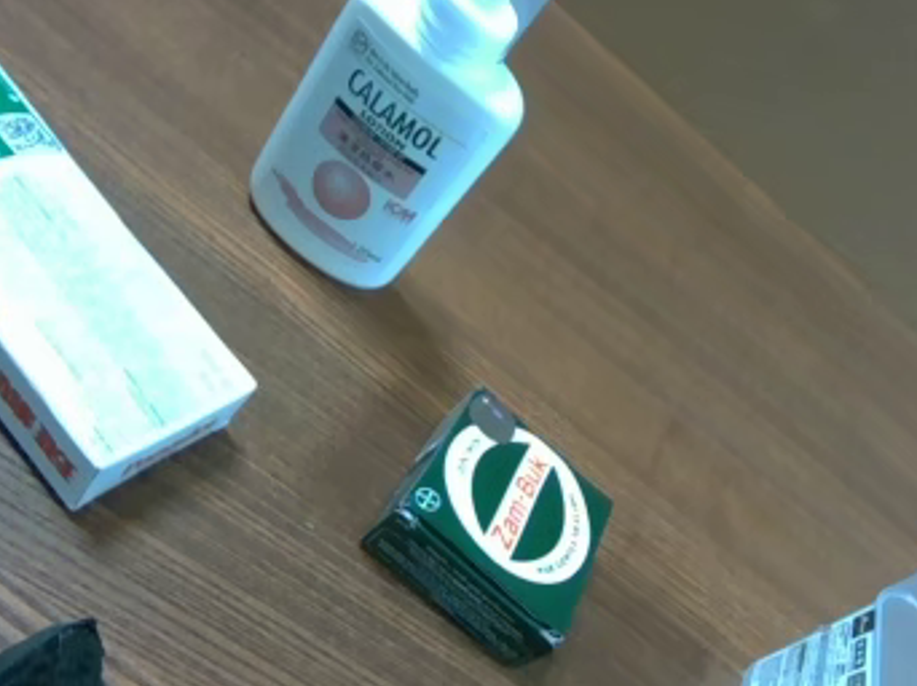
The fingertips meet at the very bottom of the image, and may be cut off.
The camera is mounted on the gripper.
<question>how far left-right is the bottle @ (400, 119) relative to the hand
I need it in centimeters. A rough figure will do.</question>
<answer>Around 4 centimeters left.</answer>
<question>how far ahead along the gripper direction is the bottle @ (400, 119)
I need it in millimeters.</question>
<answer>195 millimeters more.</answer>
